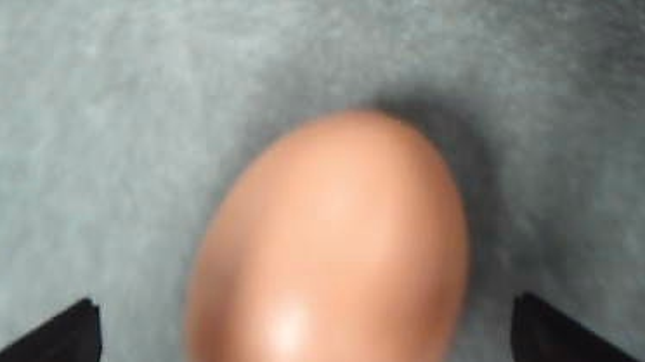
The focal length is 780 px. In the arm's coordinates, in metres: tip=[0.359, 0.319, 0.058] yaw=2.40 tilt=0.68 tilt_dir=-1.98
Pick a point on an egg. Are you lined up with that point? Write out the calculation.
Egg: at (330, 293)
Spot straight below the gripper: (309, 321)
Error right in the picture ≈ 0.004 m
Error up in the picture ≈ 0.004 m
Picture right, in the arm's axes = (cos(yaw), sin(yaw)) = (cos(2.40), sin(2.40)) = (-0.737, 0.675)
Picture up, in the arm's axes = (-sin(yaw), cos(yaw)) = (-0.675, -0.737)
Move = error right × picture right + error up × picture up = 0.004 × (-0.737, 0.675) + 0.004 × (-0.675, -0.737) = (-0.006, 0.000) m
Target = tip + move = (0.359, 0.319) + (-0.006, 0.000) = (0.353, 0.319) m
Distance to move = √((-0.006)² + 0.000²) = 0.006 m
Lined up (within 0.02 m)? 0.006 < 0.02, so yes
